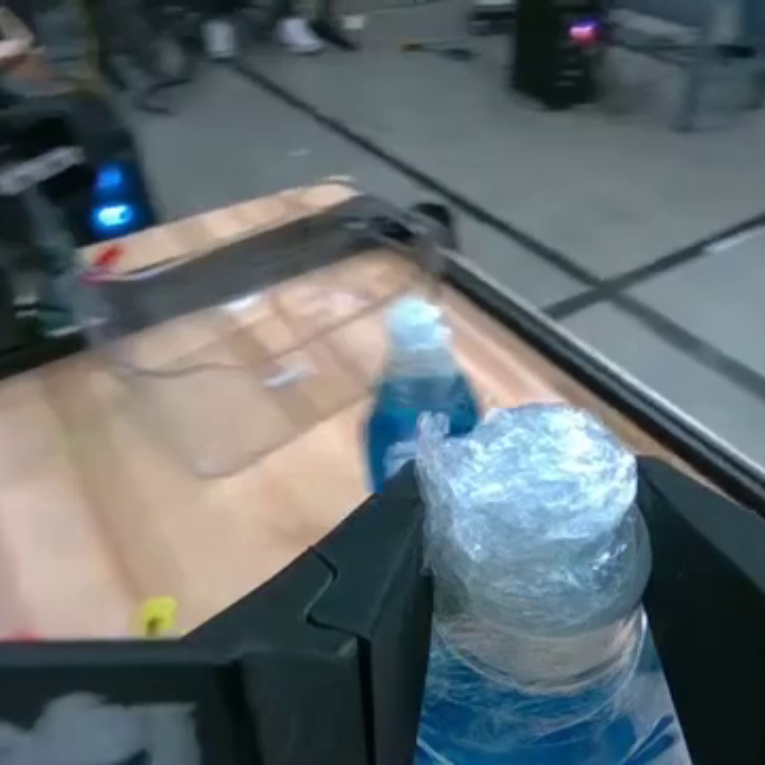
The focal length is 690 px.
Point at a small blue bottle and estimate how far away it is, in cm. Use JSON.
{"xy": [421, 385], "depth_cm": 37.5}
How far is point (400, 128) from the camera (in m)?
3.203
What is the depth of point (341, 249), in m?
0.710
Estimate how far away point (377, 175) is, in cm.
280.6
